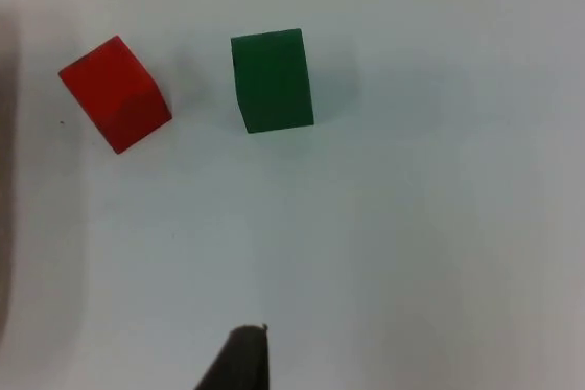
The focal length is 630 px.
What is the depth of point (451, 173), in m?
0.44
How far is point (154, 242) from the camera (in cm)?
43.6
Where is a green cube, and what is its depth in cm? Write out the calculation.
Pixel: (271, 77)
Edges: (265, 32), (278, 129)
Size in the image = √((278 - 265)² + (129 - 32)²) = 98 px
Physical size ≈ 6.8 cm
Distance from the camera = focal length × physical size / size in the image = 630 × 6.8 / 98 = 43.7 cm
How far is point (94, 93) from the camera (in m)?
0.43
